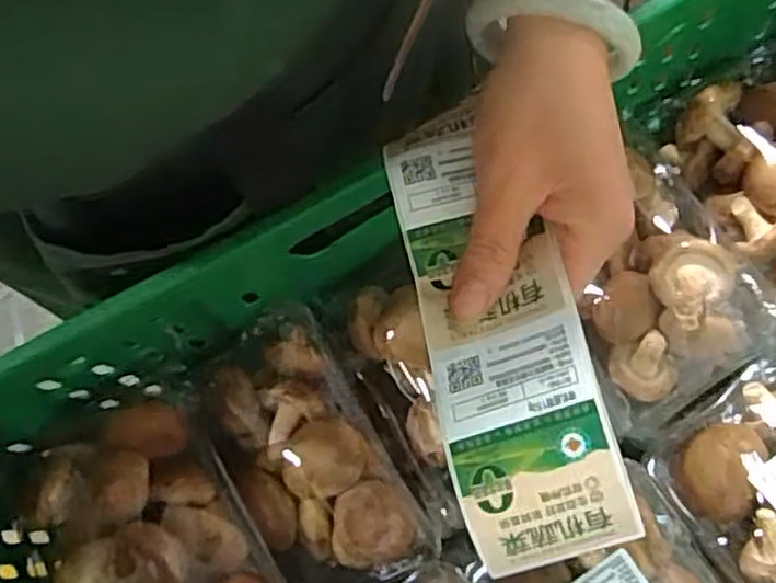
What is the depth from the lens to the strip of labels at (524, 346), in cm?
31.1
